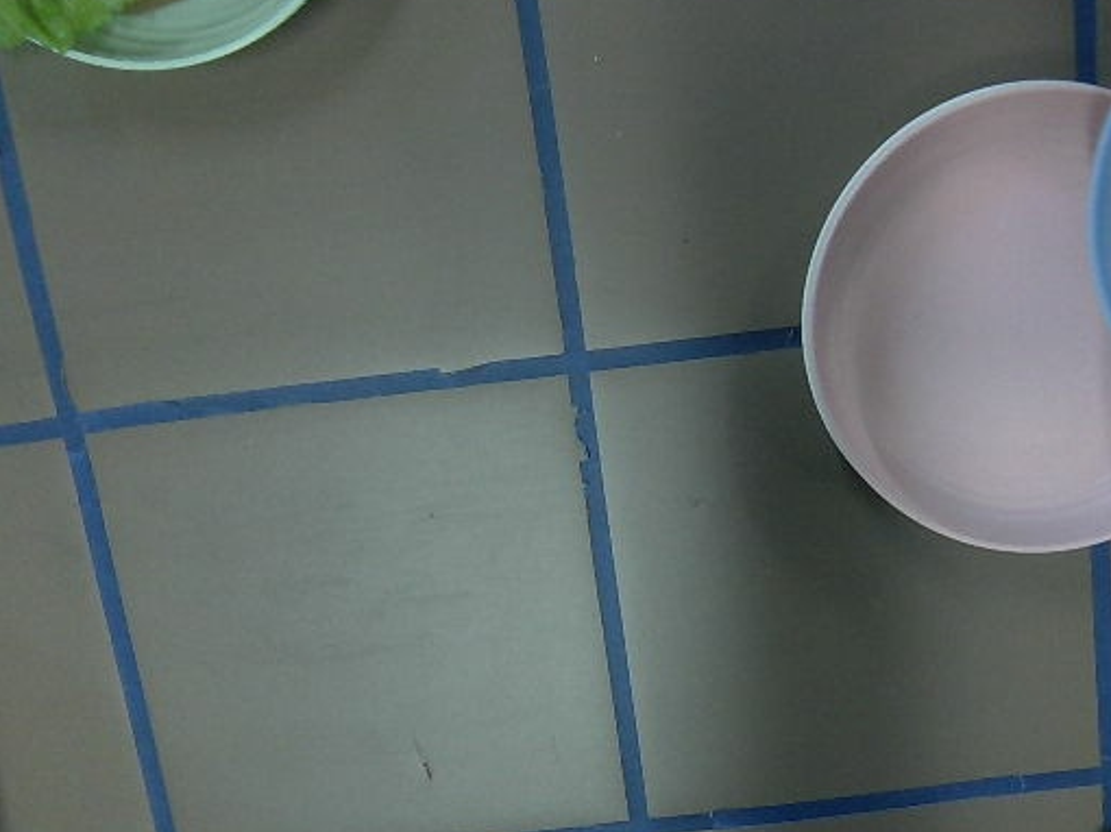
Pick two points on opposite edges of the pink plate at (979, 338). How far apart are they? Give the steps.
Real span ≈ 20.3 cm
Edge pixels: (923, 117), (1059, 549)
Apparent span = √((1059 − 923)² + (549 − 117)²) = 453 px
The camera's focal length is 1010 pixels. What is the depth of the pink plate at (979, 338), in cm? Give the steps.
Depth = focal length × real span ÷ apparent span = 1010 × 20.3 ÷ 453 = 45.3 cm
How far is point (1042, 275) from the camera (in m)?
0.463
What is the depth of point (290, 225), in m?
0.460
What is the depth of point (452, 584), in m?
0.494
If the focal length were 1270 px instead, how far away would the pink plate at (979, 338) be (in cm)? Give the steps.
Depth = focal length × real span ÷ apparent span = 1270 × 20.3 ÷ 453 = 56.9 cm
